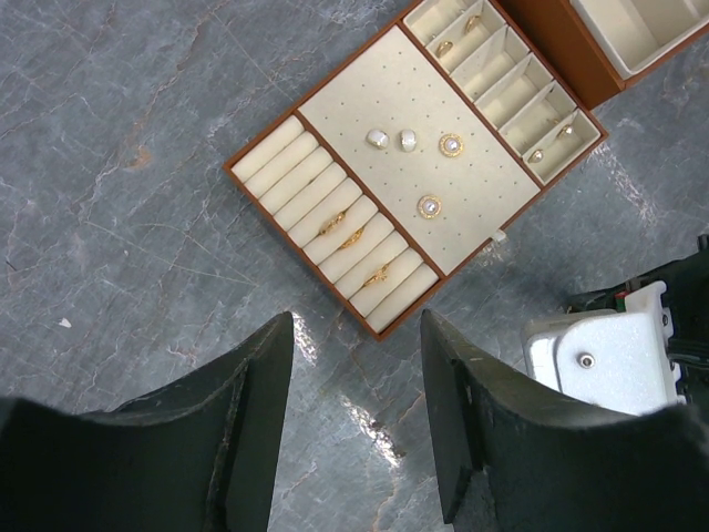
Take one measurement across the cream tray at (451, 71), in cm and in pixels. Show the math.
Actual span: about 21.1 cm
Edges: (300, 254), (533, 47)
Apparent span = sqrt((533 - 300)^2 + (254 - 47)^2) = 312 px
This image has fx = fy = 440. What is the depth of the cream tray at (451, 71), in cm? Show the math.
Depth = focal length * actual span / apparent span = 440 * 21.1 / 312 = 29.8 cm
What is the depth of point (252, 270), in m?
0.307
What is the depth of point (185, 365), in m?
0.305
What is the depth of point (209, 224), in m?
0.305
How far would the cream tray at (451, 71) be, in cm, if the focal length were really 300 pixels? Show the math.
Depth = focal length * actual span / apparent span = 300 * 21.1 / 312 = 20.3 cm
